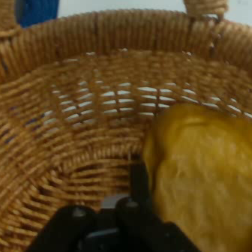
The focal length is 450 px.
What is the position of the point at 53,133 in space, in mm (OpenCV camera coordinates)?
(-39, 4, 246)

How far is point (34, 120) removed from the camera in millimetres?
239

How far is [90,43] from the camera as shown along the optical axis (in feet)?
0.688

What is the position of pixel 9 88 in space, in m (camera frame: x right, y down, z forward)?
(-0.057, -0.018, 0.221)

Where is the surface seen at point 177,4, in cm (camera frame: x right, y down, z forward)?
(3.3, -7.9, 29.2)

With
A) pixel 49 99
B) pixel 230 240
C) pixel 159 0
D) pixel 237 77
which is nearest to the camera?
pixel 230 240

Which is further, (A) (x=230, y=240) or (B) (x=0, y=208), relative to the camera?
(B) (x=0, y=208)

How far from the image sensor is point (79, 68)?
22.2 cm

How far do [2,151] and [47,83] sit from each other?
46 mm

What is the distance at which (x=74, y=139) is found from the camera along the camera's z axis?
0.251 m

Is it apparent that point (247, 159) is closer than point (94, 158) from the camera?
Yes

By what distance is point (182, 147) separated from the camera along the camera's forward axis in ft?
0.649

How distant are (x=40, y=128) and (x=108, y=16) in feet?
0.249

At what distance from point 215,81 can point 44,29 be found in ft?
0.271

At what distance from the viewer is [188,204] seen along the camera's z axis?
0.187 metres

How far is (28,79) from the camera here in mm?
220

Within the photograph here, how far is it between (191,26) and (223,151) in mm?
56

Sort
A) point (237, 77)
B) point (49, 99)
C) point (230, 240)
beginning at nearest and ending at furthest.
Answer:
point (230, 240)
point (237, 77)
point (49, 99)

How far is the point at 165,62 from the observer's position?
0.703ft

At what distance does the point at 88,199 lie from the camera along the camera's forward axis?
0.812 feet

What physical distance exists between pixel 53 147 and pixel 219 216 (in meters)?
0.105

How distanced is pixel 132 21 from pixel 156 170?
0.067 m
